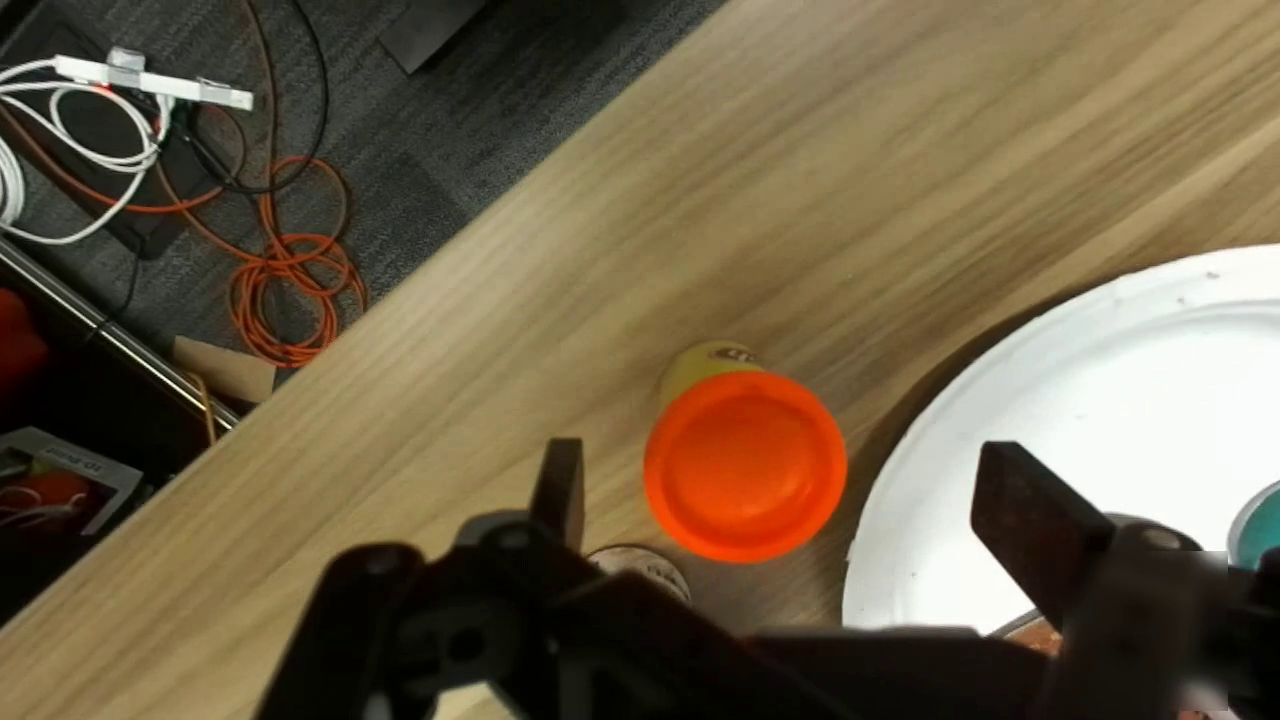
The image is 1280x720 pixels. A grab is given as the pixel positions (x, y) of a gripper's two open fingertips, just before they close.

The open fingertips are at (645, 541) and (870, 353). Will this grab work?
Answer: Yes

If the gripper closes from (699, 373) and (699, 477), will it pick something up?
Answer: No

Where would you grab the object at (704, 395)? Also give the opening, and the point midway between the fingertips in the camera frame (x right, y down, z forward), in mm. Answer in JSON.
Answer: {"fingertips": [[609, 466], [852, 383]], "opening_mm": 73, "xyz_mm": [24, 17, 209]}

